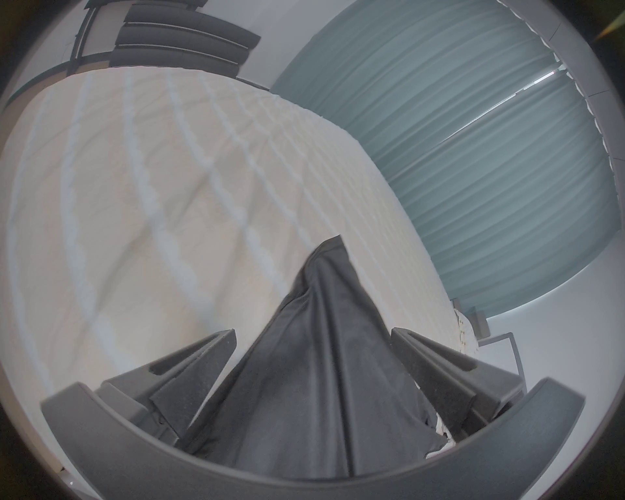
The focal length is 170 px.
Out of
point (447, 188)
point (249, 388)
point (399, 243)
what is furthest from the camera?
point (447, 188)

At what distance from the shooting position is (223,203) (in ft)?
0.53

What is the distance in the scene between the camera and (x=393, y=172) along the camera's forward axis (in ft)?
4.04

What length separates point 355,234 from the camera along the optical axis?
331 millimetres

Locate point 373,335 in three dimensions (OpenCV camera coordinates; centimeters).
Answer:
(8.9, 12.4, 22.0)

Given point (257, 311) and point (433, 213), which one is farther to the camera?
point (433, 213)

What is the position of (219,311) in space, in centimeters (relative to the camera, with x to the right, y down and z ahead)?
(-7.3, 4.9, 12.0)

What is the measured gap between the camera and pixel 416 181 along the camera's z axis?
45.59 inches

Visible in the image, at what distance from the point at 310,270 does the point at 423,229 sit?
1433 millimetres

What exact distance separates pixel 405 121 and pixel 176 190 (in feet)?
5.12

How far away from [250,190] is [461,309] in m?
1.98

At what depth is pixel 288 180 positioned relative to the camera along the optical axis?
256 millimetres

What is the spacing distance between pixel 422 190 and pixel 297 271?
141.3 cm

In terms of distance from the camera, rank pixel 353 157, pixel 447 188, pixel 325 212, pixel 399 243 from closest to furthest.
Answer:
pixel 325 212 → pixel 399 243 → pixel 353 157 → pixel 447 188

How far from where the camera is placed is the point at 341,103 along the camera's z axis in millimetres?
1198

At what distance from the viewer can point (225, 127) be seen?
0.676ft

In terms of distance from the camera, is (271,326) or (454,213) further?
(454,213)

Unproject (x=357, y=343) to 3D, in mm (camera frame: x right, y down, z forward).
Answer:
(60, 123, 198)

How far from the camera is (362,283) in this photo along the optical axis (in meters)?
0.28

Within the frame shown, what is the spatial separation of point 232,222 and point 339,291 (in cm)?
15.3

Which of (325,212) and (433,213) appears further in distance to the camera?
(433,213)

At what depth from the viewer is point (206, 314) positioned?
0.11 meters

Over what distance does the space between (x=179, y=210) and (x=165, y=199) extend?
0.059 feet
